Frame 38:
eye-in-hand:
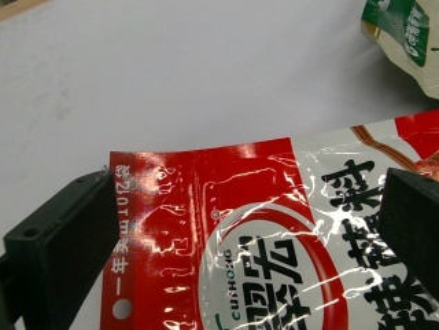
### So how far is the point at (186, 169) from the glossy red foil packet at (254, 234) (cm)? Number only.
5.1

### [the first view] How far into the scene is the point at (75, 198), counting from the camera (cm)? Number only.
7.5

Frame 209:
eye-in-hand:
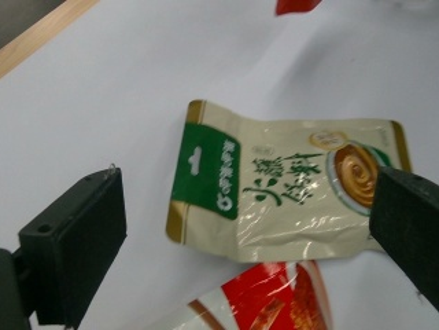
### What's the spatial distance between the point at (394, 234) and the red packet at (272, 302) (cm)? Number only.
10.7

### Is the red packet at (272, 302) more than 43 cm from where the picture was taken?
nope

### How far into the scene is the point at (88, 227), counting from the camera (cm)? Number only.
7.4

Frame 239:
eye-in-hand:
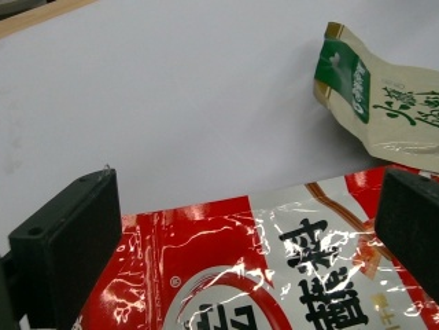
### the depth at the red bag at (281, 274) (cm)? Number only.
15.2

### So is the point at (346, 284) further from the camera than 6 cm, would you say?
yep

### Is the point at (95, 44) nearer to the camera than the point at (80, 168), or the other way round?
point at (80, 168)

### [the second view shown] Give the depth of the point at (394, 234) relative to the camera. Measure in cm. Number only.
8.7

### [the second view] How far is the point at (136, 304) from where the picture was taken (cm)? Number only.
19.9

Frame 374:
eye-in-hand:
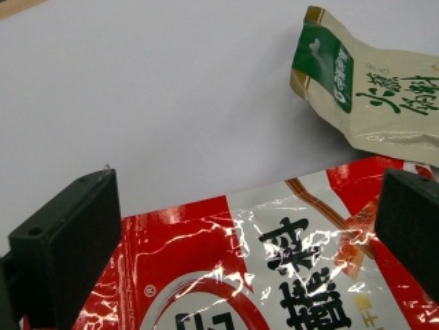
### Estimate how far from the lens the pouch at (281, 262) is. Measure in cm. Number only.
14.7

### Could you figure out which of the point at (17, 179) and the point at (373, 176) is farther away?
point at (17, 179)

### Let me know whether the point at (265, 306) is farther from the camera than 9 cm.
yep

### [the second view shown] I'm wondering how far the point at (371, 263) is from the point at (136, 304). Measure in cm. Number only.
15.8

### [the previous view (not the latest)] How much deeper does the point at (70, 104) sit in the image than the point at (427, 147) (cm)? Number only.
6.5

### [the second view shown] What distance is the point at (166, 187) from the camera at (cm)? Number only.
24.1

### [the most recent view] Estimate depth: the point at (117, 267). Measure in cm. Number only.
14.8

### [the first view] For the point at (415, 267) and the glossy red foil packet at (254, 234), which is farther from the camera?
glossy red foil packet at (254, 234)

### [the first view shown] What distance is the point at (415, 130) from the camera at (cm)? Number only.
16.1

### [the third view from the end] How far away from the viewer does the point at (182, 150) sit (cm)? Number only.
21.1

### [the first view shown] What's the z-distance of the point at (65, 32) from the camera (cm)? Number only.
28.3

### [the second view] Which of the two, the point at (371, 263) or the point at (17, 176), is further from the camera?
point at (17, 176)

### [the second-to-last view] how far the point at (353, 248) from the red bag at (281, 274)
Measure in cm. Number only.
3.9

